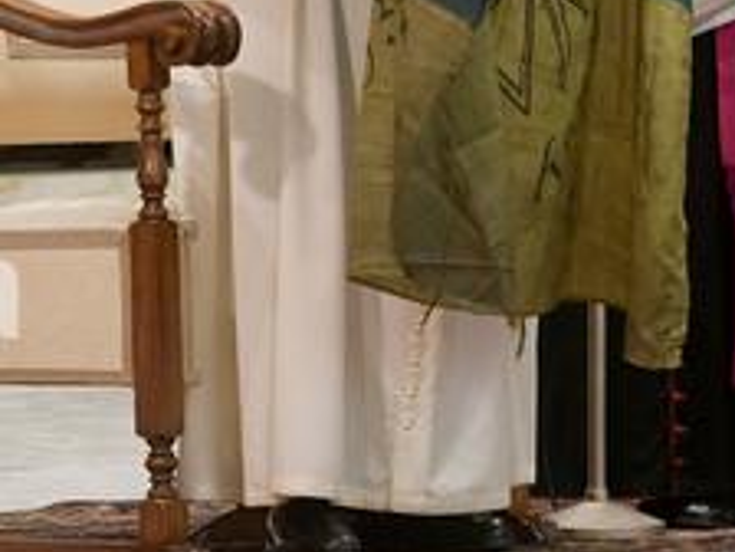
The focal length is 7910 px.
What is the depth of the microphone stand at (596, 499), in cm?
1157.0
